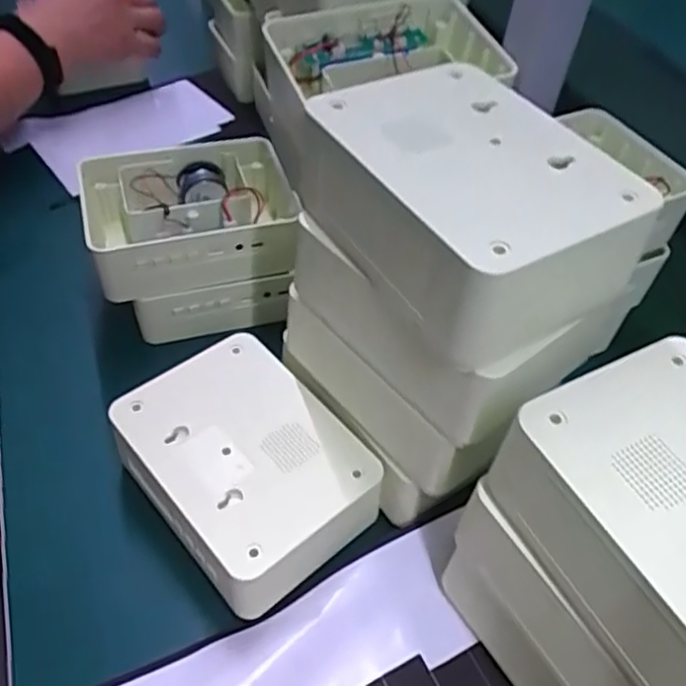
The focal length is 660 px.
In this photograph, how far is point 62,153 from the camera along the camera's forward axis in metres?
0.668

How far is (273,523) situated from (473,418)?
0.414ft

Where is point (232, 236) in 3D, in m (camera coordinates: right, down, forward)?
(-0.074, -0.071, 0.443)

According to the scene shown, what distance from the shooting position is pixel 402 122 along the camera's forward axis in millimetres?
299

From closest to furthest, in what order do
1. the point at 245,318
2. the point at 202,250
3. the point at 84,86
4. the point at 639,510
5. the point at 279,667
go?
the point at 639,510
the point at 279,667
the point at 202,250
the point at 245,318
the point at 84,86

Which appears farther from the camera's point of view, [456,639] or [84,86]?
[84,86]

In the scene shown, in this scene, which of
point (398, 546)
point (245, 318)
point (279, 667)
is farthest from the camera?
point (245, 318)

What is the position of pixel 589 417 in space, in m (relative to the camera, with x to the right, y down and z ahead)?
(0.099, 0.030, 0.266)

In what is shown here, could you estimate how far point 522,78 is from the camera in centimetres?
48.9

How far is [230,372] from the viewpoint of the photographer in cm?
41.2

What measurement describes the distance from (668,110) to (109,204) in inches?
23.98

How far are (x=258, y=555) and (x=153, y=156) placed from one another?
297 mm

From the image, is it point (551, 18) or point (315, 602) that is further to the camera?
point (551, 18)

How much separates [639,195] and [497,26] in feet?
0.945

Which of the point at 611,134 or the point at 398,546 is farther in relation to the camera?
the point at 611,134

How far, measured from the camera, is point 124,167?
0.489 meters

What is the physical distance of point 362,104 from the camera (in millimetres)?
305

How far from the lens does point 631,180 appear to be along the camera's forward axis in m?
0.271

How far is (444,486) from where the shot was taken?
35.3 centimetres

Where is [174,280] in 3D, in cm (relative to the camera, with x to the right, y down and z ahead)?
(-11.5, -4.3, 45.4)

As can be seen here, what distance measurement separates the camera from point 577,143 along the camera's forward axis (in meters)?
0.287

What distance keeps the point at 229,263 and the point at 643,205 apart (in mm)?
277

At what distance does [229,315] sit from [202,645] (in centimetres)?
22.6
